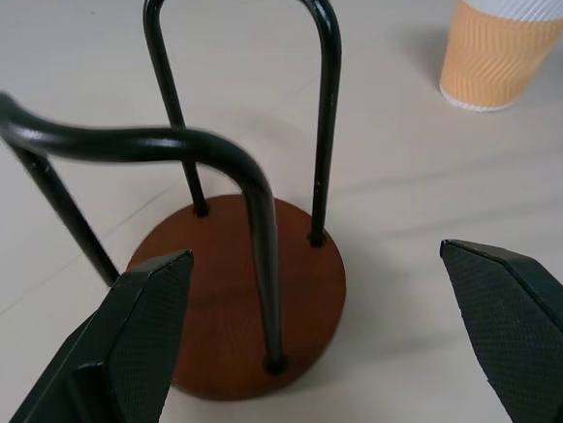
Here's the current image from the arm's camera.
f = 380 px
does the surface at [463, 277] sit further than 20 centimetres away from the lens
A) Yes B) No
B) No
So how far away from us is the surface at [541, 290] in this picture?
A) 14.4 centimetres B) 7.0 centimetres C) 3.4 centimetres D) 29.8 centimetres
B) 7.0 centimetres
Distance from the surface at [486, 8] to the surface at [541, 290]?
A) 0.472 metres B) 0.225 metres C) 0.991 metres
B) 0.225 metres
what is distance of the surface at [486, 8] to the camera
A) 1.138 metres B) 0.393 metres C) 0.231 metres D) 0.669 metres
C) 0.231 metres
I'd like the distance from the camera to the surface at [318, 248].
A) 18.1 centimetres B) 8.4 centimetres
A) 18.1 centimetres
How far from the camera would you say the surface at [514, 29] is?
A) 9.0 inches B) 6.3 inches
A) 9.0 inches
